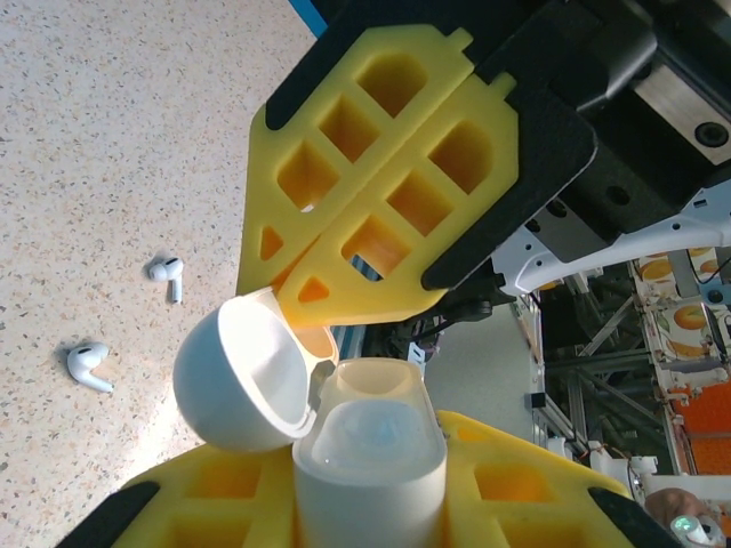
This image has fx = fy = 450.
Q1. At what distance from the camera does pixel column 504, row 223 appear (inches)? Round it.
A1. 3 in.

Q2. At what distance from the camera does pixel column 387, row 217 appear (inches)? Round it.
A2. 3 in.

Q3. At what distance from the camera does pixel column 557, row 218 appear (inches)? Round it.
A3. 5 in.

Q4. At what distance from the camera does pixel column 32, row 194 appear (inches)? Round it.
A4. 10 in.

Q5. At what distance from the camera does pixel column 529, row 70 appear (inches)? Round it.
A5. 3 in.

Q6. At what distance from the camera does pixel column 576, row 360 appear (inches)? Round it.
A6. 137 in.

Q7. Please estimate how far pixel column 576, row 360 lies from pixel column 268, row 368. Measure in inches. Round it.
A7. 152 in.

